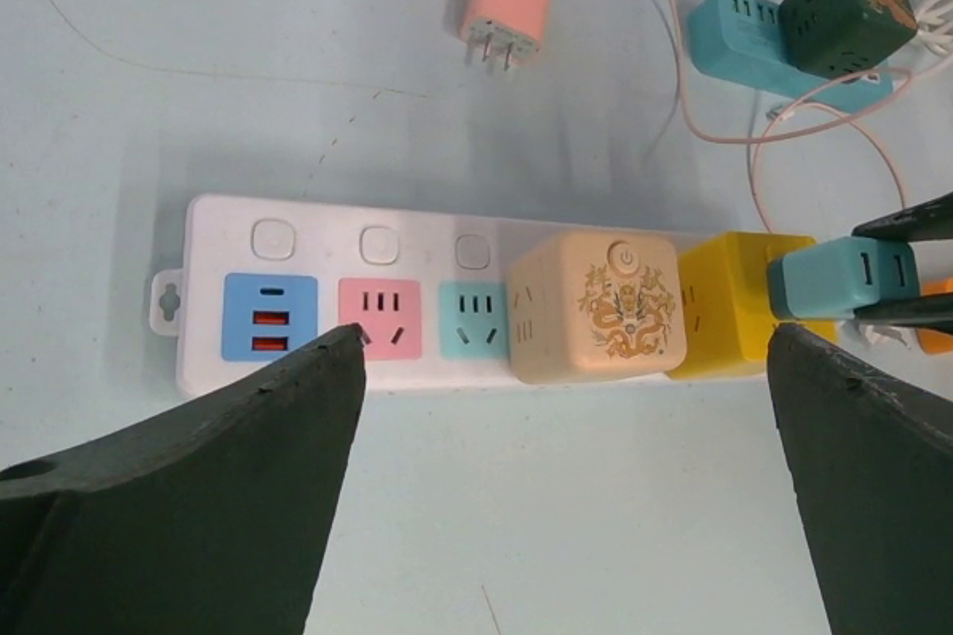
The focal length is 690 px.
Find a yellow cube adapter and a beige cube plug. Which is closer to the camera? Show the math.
Yellow cube adapter: at (723, 265), depth ≈ 30.3 cm
Beige cube plug: at (593, 287), depth ≈ 26.3 cm
Comparison: 26.3 < 30.3
Closer: beige cube plug
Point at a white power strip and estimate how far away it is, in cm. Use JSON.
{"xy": [291, 248], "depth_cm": 27.4}
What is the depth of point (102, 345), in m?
0.26
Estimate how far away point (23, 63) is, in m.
0.28
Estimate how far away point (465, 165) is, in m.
0.35
